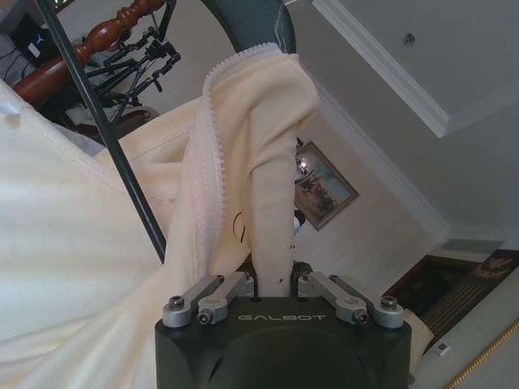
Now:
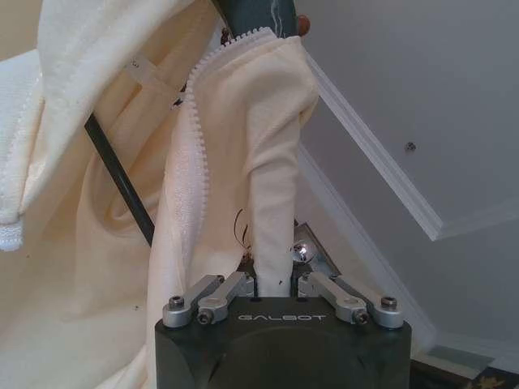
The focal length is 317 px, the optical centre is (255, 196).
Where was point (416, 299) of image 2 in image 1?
[428, 199]
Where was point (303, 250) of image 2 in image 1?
[303, 164]
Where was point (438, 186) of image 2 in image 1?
[441, 78]
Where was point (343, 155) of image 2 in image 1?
[339, 62]
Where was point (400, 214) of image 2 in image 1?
[404, 115]
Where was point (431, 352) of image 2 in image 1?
[445, 246]
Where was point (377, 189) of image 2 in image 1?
[378, 93]
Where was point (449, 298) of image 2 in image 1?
[460, 192]
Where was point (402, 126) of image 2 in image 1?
[398, 16]
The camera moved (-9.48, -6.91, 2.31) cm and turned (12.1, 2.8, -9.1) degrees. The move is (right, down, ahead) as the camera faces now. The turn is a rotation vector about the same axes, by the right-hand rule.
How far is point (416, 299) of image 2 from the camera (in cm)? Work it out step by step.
Same point in image 1: (428, 199)
Lens distortion: small
With the camera's turn undone = (428, 199) rotated by (-12.1, -2.8, 9.1) degrees = (406, 293)
Parallax in x = 406 - 416 = -10 px
Pixels from centre = 406 - 255 = 151 px
Depth = (focal length * move right - pixels from centre * move ahead) / parallax = (317 * (-9.48) - 151 * 2.31) / (-10) = (-3005.16 - 348.81) / (-10) = -3353.97 / (-10) = 335.4 cm
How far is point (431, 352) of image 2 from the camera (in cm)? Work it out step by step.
Same point in image 1: (445, 246)
Lens distortion: small
With the camera's turn undone = (445, 246) rotated by (-12.1, -2.8, 9.1) degrees = (420, 346)
Parallax in x = 420 - 431 = -11 px
Pixels from centre = 420 - 255 = 165 px
Depth = (focal length * move right - pixels from centre * move ahead) / parallax = (317 * (-9.48) - 165 * 2.31) / (-11) = (-3005.16 - 381.15) / (-11) = -3386.31 / (-11) = 307.8 cm
